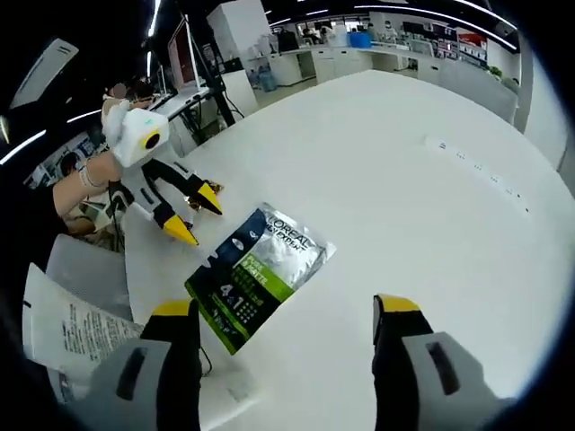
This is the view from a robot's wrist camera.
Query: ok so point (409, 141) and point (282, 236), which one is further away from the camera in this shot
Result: point (409, 141)
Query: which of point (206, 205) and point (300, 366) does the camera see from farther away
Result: point (206, 205)
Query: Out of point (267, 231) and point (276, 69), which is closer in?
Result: point (267, 231)
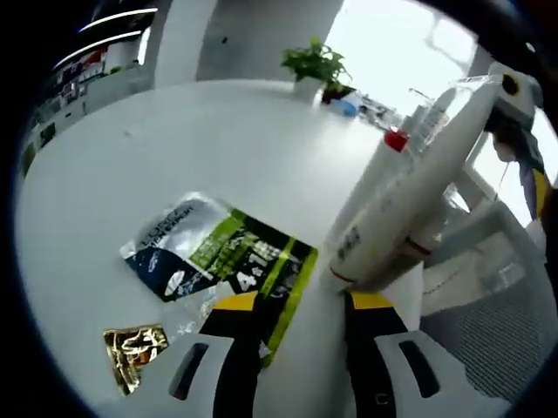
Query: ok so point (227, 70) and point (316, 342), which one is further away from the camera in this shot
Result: point (227, 70)
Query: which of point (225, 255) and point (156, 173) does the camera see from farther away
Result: point (156, 173)
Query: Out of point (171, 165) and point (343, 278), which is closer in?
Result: point (343, 278)
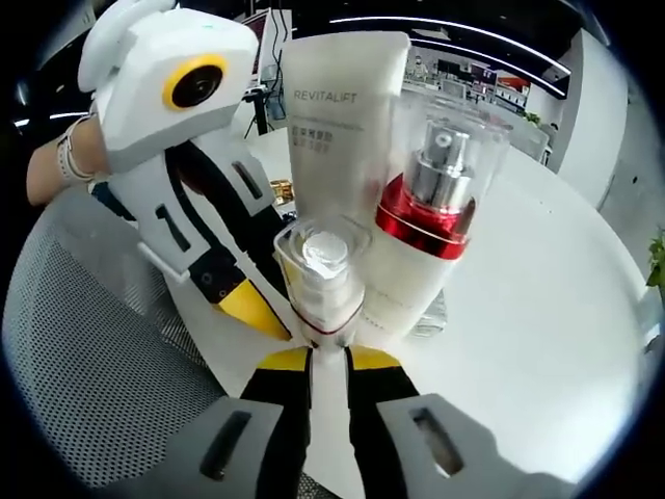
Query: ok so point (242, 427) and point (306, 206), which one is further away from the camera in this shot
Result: point (306, 206)
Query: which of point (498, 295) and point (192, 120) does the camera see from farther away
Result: point (498, 295)
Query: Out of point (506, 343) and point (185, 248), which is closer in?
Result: point (185, 248)
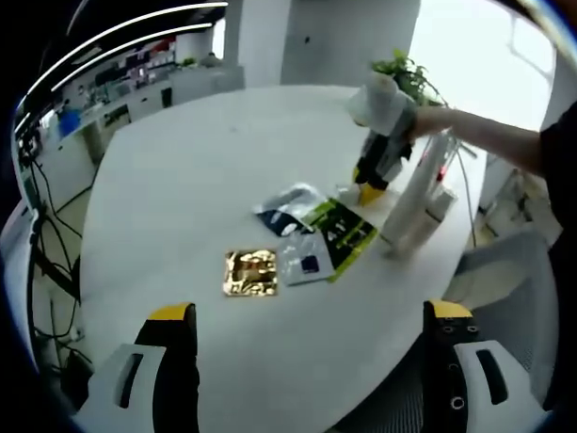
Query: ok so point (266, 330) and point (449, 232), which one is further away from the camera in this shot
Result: point (449, 232)
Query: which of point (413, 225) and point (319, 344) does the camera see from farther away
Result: point (413, 225)
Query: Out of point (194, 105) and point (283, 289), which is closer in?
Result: point (283, 289)
